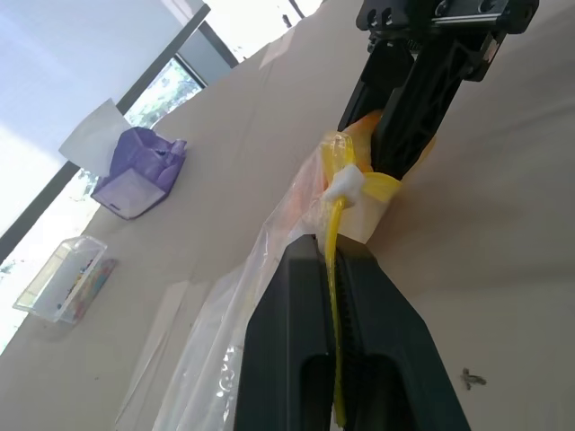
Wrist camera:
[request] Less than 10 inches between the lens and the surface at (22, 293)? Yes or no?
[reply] No
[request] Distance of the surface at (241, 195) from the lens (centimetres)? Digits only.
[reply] 34
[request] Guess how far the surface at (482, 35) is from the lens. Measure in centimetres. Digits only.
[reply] 14
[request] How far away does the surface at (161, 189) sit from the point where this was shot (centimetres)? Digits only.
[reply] 46
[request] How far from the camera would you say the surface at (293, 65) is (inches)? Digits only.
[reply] 19
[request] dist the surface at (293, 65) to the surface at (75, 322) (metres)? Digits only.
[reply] 0.42
